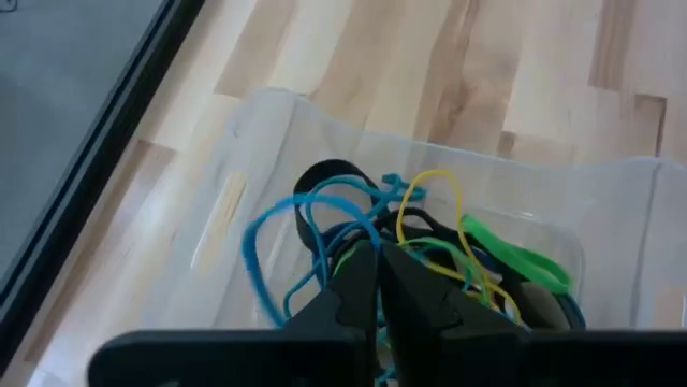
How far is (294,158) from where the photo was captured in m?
0.247

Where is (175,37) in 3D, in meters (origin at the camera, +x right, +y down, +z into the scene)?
(-0.148, -0.137, 0.297)

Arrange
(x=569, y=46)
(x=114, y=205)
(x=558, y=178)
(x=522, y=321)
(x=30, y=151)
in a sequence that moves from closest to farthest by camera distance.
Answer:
(x=522, y=321), (x=558, y=178), (x=569, y=46), (x=114, y=205), (x=30, y=151)

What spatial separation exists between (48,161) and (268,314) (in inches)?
69.23

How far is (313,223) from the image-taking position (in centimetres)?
19.9

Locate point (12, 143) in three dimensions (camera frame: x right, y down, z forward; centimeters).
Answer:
(-149.2, -23.7, 153.7)

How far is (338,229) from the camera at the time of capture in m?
0.196

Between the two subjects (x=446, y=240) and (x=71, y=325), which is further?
(x=71, y=325)

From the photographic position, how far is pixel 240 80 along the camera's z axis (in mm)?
279

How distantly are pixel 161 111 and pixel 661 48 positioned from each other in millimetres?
361

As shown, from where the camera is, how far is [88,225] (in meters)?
0.263

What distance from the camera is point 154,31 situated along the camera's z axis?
289 mm

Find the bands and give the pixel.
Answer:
(354, 231)

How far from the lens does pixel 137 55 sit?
0.282 meters

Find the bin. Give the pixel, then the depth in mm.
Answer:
(275, 161), 250 mm

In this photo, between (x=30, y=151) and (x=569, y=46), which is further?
(x=30, y=151)

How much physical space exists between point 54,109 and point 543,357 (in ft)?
6.793

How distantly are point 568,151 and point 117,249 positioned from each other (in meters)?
0.314

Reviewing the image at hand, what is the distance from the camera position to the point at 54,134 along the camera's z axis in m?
1.509
